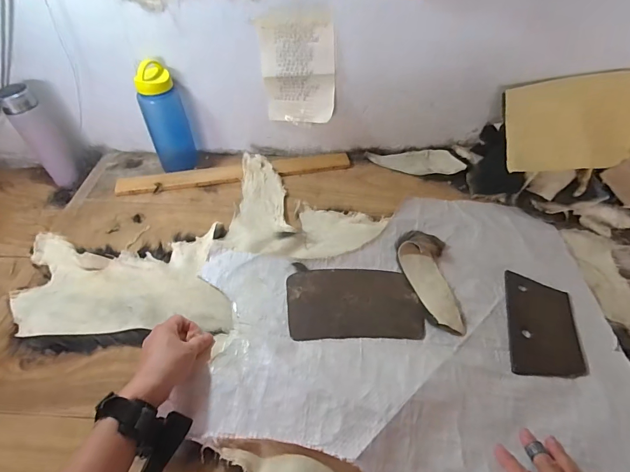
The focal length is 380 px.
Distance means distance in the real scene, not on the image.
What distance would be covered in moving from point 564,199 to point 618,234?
10.3 cm

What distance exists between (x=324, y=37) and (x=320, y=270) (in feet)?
1.352

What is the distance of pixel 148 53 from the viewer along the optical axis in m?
0.704

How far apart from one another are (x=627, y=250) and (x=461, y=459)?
471 millimetres

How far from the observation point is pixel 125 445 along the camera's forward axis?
0.383m

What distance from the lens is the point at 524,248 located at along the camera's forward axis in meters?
0.654

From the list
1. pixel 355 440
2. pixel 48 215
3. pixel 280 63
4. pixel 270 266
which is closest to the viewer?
pixel 355 440

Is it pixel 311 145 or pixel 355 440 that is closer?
pixel 355 440

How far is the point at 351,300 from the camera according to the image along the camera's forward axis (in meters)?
0.598

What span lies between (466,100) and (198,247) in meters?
0.597

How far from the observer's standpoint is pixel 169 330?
49.6 centimetres

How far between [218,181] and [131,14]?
0.332 m

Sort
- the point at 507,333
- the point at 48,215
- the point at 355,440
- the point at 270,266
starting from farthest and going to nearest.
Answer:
the point at 48,215 > the point at 270,266 > the point at 507,333 > the point at 355,440

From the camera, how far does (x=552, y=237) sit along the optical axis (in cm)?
66.4

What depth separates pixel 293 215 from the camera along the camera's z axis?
0.740 meters

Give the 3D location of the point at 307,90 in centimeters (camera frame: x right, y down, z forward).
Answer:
(-1.5, -28.8, 74.2)

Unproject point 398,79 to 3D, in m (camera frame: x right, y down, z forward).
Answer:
(0.163, -0.308, 0.739)

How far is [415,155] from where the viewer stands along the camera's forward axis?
32.68 inches

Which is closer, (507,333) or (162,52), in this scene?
(507,333)

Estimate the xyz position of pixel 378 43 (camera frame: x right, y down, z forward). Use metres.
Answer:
(0.115, -0.351, 0.688)

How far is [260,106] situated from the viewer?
78.5 cm

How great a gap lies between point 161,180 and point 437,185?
1.925 feet
